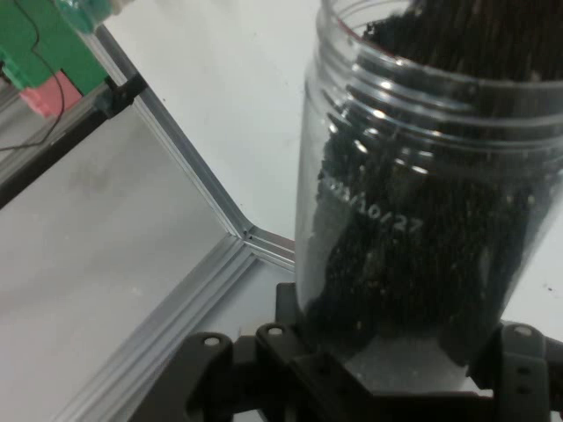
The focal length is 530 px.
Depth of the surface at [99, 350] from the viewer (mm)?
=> Around 1136 mm.
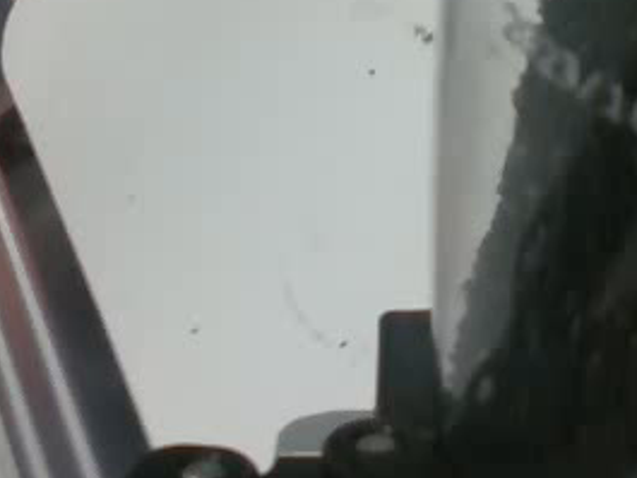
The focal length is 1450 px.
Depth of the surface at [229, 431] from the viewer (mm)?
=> Around 577 mm.
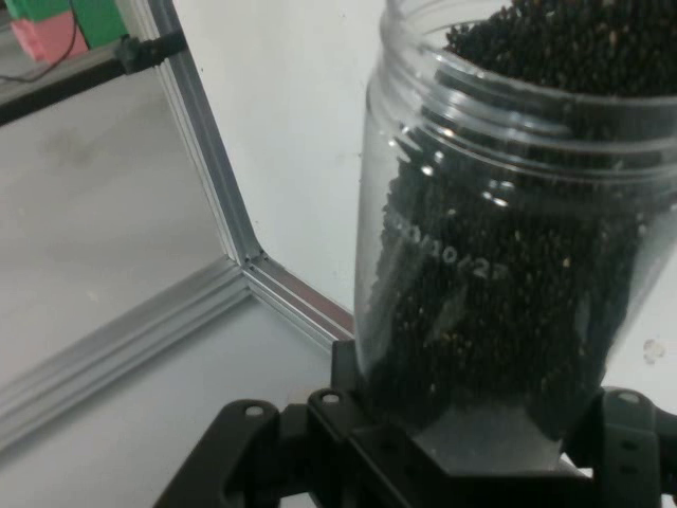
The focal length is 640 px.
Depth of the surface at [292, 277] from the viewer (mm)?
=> Around 1015 mm.
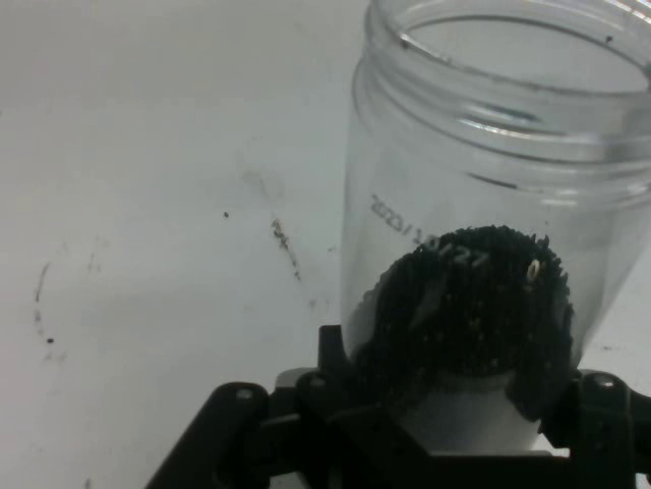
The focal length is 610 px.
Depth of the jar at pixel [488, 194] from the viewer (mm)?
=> Around 313 mm.
